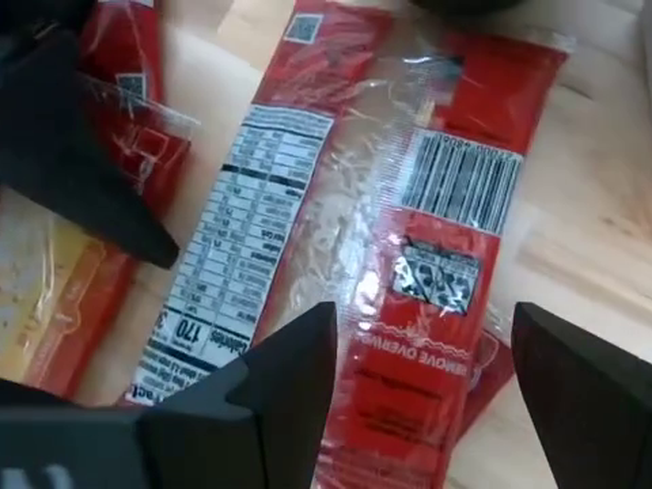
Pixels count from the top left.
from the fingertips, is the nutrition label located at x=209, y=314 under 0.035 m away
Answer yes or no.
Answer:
no
